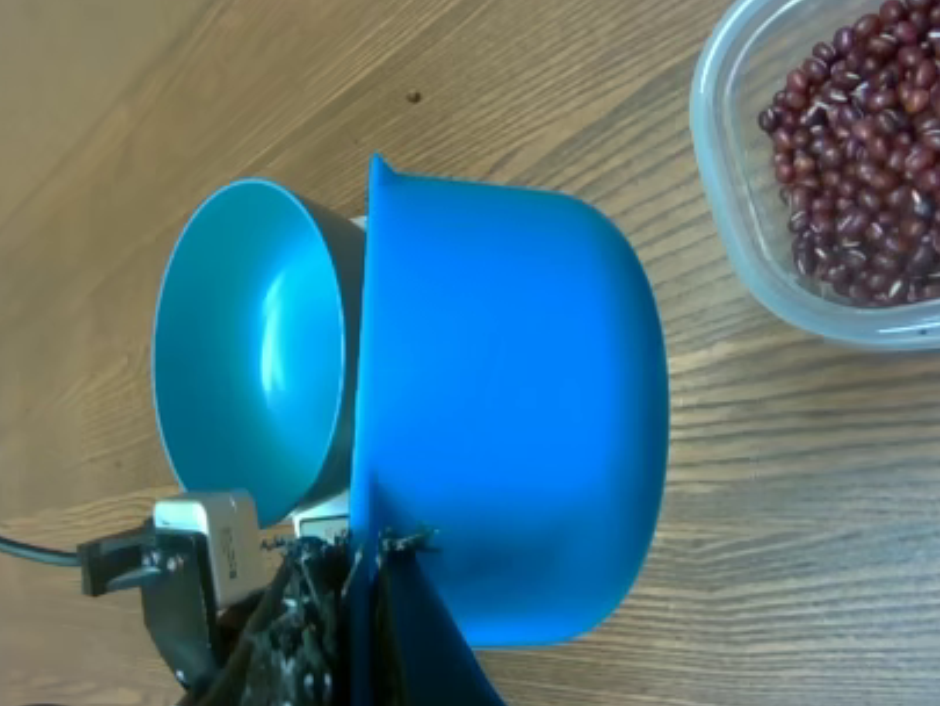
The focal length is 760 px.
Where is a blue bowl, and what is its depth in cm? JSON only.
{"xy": [509, 456], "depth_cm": 9.2}
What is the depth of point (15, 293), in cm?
90.9
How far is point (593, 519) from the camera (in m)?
0.094
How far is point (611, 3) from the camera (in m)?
0.340
